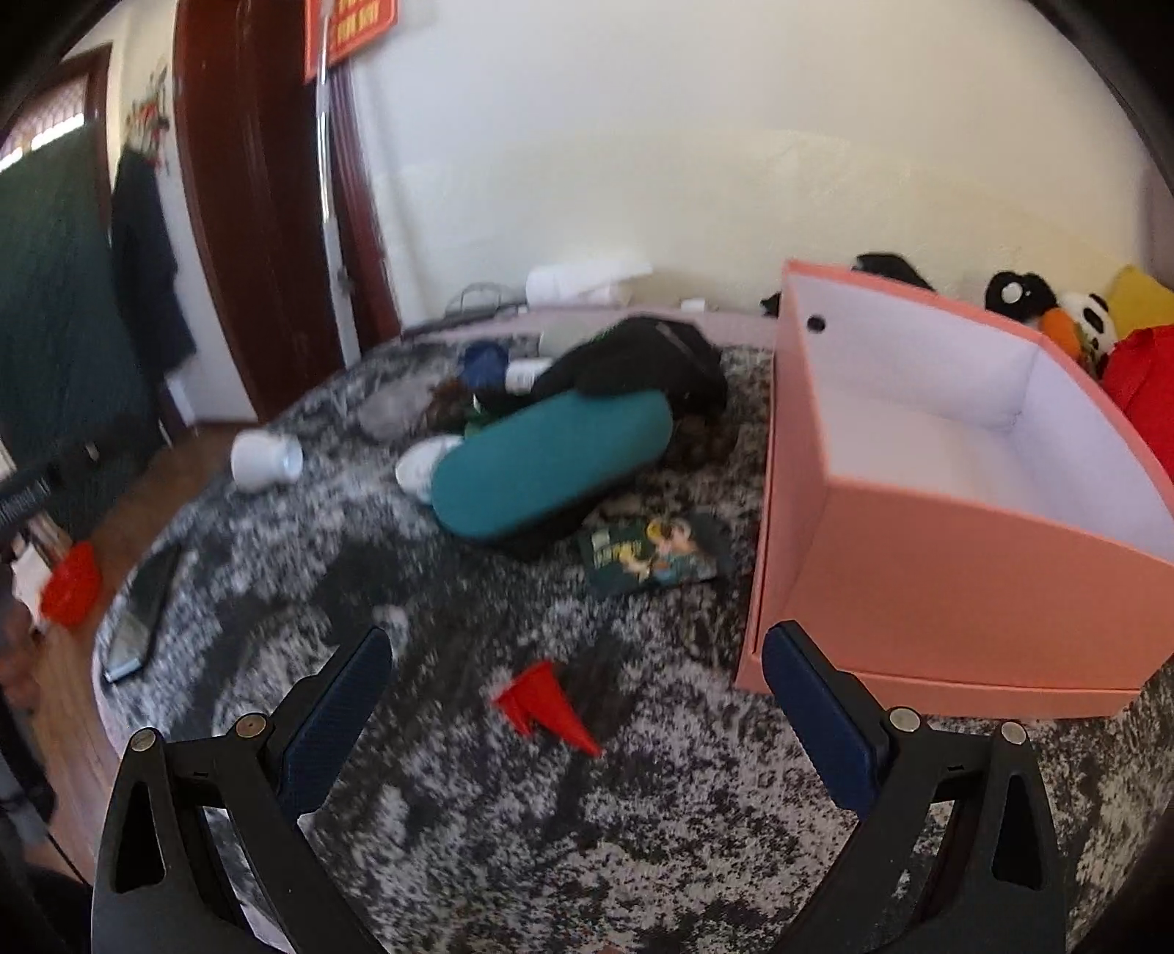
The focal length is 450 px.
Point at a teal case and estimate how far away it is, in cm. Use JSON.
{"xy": [560, 452], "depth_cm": 27.0}
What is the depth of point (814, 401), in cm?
14.3
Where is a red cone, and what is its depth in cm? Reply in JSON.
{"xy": [536, 697], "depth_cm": 19.1}
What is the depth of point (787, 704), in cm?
8.8
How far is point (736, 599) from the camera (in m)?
0.230
